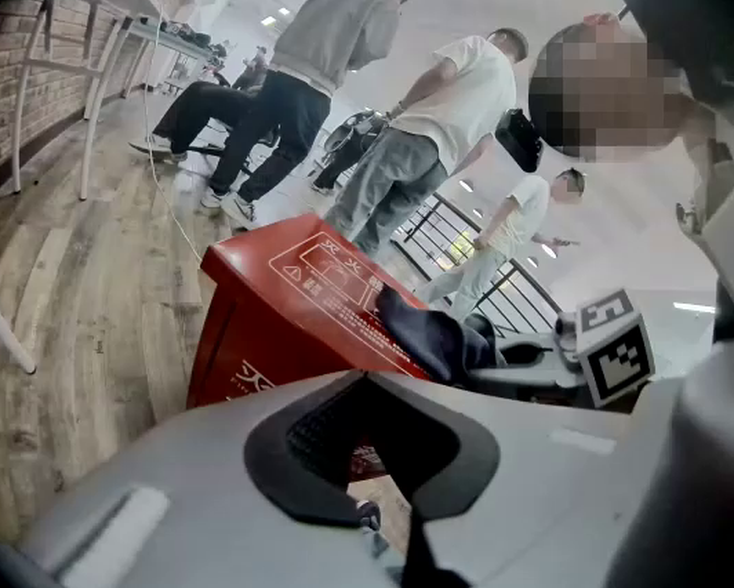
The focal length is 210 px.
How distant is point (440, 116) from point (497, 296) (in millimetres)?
2648

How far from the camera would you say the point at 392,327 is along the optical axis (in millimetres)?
228

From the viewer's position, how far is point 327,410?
3.27 inches

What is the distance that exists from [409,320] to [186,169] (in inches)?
66.61

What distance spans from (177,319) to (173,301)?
72mm

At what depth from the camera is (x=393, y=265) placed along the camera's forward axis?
2370 millimetres

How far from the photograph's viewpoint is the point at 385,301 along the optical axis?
0.769ft

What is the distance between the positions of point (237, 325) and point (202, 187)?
1399 mm

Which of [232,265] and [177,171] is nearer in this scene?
[232,265]

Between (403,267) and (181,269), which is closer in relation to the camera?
(181,269)

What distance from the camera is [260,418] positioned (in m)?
0.065

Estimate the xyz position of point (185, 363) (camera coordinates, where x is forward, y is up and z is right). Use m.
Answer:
(0.475, -0.213, -0.514)

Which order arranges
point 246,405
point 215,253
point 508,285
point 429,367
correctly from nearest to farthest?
point 246,405 → point 215,253 → point 429,367 → point 508,285

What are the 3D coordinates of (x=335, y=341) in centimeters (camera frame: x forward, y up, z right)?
(17.4, -4.0, -2.6)

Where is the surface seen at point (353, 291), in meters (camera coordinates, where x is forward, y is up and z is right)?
(0.237, 0.002, -0.015)

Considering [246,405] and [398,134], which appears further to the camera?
[398,134]

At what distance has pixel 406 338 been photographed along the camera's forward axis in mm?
225

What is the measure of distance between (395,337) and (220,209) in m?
1.290

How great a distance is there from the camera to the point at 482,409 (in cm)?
7.0

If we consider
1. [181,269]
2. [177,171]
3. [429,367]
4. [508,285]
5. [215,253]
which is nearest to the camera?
[215,253]

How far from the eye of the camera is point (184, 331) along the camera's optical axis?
52.2cm

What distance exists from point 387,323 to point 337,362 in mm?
81

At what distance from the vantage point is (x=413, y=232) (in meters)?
3.156
